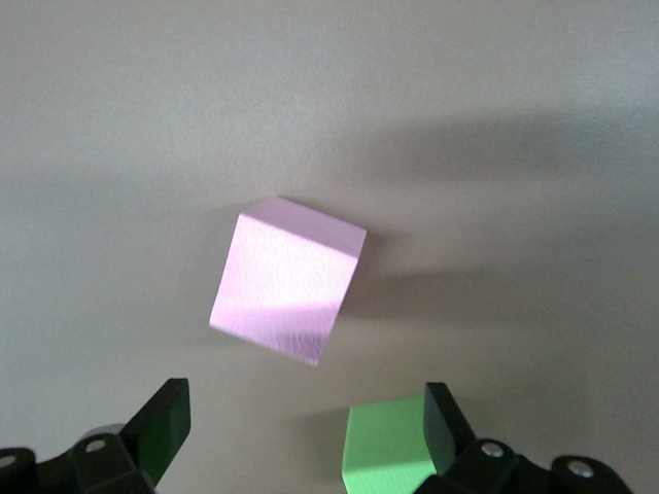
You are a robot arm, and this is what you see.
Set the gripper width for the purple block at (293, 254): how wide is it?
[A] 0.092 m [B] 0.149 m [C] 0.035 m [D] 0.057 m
D
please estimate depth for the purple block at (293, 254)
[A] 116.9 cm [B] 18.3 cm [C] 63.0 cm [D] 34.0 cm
B
